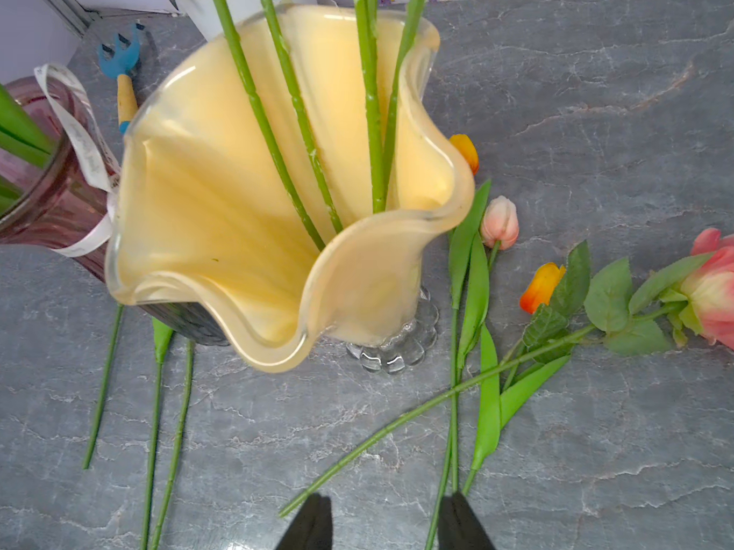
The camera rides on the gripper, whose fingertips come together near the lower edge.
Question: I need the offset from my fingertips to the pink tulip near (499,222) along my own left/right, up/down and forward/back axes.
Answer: The fingertips need to go 4.0 inches to the right, 0.5 inches up and 10.0 inches forward.

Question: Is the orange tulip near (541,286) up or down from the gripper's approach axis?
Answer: For pointing at the orange tulip near (541,286), the required vertical shift in the end effector's frame is down.

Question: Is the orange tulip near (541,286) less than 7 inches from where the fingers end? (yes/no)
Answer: no

